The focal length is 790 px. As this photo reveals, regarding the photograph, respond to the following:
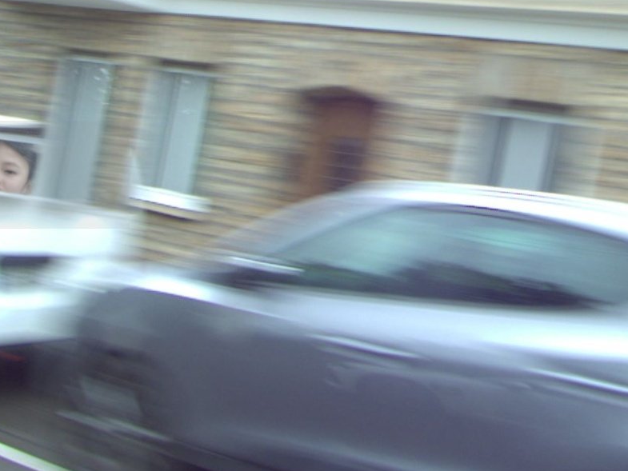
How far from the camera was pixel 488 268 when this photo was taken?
3079mm

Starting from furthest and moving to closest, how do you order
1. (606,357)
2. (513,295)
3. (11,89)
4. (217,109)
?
(11,89) > (217,109) > (513,295) > (606,357)

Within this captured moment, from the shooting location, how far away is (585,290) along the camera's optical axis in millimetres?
2879

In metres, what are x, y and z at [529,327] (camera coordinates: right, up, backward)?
(0.81, -0.33, -2.90)

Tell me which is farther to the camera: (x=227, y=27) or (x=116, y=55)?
(x=116, y=55)

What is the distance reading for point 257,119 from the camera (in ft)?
26.5

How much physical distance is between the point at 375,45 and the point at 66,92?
14.2ft

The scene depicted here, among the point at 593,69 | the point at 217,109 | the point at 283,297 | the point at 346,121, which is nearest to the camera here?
the point at 283,297

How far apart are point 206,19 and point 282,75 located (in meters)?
1.22

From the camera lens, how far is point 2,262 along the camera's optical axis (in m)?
5.28

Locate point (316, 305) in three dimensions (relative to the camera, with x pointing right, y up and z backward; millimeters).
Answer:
(20, -288, -3404)

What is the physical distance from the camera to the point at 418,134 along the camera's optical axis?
7113 mm

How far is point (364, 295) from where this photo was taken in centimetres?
394

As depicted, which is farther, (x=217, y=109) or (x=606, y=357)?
(x=217, y=109)

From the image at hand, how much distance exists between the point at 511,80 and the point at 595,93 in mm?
749

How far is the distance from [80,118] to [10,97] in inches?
33.5

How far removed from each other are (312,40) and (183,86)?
2.16 metres

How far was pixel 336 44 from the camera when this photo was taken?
7.68 m

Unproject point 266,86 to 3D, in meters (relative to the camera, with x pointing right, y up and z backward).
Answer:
(-0.46, 1.45, -8.08)

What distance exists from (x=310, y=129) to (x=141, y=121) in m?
2.07

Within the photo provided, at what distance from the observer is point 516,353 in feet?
9.30

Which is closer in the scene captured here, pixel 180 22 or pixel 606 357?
pixel 606 357

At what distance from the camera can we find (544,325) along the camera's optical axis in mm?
2835
